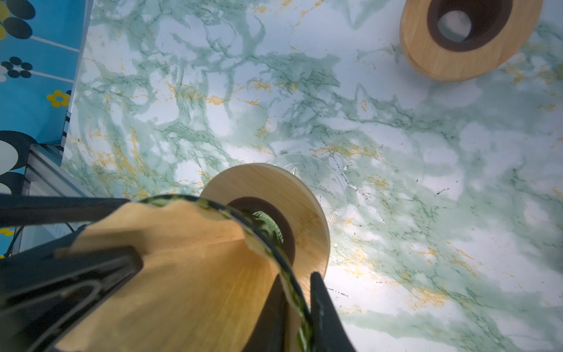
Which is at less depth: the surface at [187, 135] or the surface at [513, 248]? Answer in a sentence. When the surface at [187, 135] and the surface at [513, 248] are compared by distance to the camera, the closer is the surface at [513, 248].
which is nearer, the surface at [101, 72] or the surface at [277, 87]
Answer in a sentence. Between the surface at [101, 72] and the surface at [277, 87], the one more in the foreground is the surface at [277, 87].
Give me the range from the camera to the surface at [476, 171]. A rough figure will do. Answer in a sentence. The estimated depth of the surface at [476, 171] from the camera is 196 mm.
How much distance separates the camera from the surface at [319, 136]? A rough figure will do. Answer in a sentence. The surface at [319, 136] lies at roughly 234 mm from the camera.
